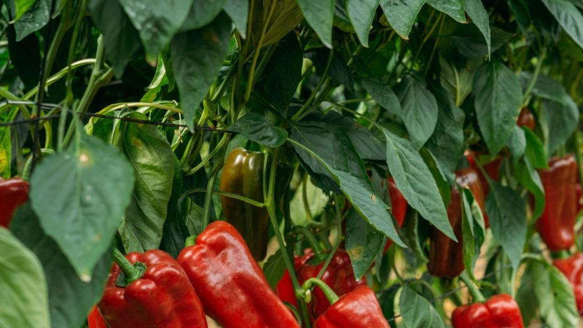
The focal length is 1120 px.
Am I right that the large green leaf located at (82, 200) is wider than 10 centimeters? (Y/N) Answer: N
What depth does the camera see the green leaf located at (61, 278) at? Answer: 81.9 centimeters
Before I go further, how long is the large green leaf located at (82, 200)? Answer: 9.9 centimeters
